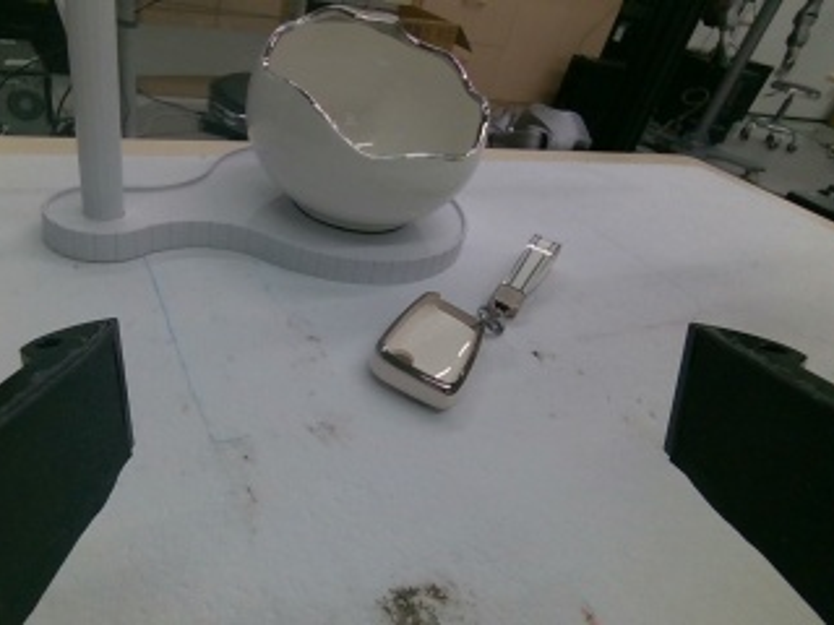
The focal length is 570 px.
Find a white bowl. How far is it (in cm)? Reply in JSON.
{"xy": [366, 108], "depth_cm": 36.5}
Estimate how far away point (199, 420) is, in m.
0.210
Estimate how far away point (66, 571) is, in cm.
15.7
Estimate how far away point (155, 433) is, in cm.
20.1
